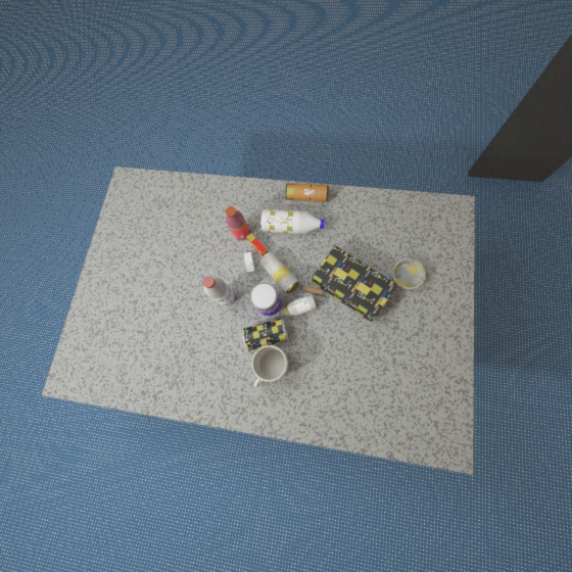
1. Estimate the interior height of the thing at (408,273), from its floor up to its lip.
Roughly 0.9in
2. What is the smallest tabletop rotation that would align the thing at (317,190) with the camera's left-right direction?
Roughly 6 degrees
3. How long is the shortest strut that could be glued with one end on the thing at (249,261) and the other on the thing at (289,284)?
Roughly 0.8in
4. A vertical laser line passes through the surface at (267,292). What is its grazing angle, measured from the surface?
Roughly 90 degrees
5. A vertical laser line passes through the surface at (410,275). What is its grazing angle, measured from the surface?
Roughly 90 degrees
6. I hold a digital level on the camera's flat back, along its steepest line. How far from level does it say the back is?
Roughly 16 degrees
